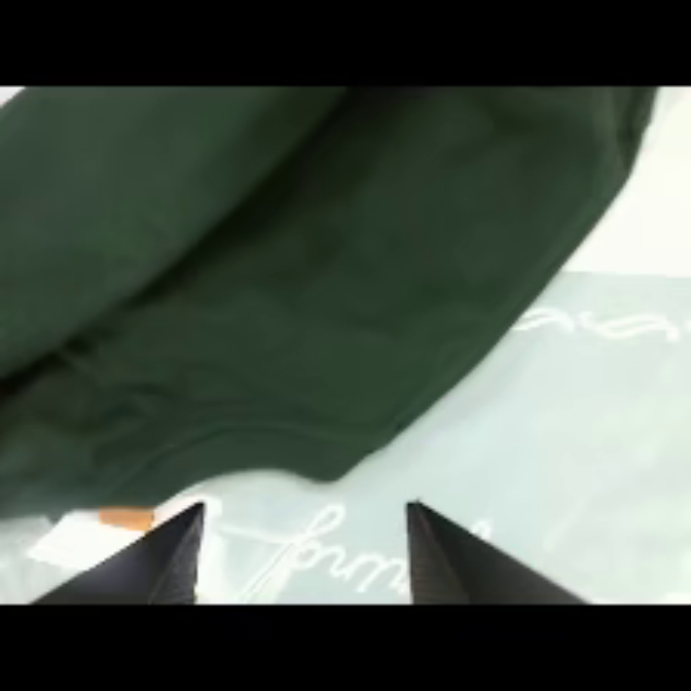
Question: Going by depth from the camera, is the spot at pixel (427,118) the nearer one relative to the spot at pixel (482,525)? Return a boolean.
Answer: True

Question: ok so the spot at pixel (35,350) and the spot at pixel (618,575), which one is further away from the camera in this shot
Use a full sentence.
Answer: Of the spot at pixel (35,350) and the spot at pixel (618,575), the more remote from the camera is the spot at pixel (35,350).

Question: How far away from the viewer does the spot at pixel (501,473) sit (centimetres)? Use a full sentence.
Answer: In this image, the depth of the spot at pixel (501,473) is roughly 29.2 cm.

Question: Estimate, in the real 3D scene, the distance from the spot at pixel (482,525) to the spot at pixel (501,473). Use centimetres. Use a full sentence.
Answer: In the real scene, the spot at pixel (482,525) and the spot at pixel (501,473) are separated by 2.6 cm, point to point.

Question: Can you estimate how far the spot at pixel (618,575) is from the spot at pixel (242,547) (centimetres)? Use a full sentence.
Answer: In the real scene, the spot at pixel (242,547) and the spot at pixel (618,575) are separated by 17.2 cm, point to point.

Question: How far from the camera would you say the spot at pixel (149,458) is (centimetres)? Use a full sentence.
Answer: From the lens, the spot at pixel (149,458) is about 35.3 cm away.

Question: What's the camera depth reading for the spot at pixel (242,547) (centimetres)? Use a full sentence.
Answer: Looking through the camera, the spot at pixel (242,547) is about 35.5 cm away.

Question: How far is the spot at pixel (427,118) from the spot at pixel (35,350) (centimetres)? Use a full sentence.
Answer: In the real scene, the spot at pixel (427,118) and the spot at pixel (35,350) are separated by 21.1 cm, point to point.

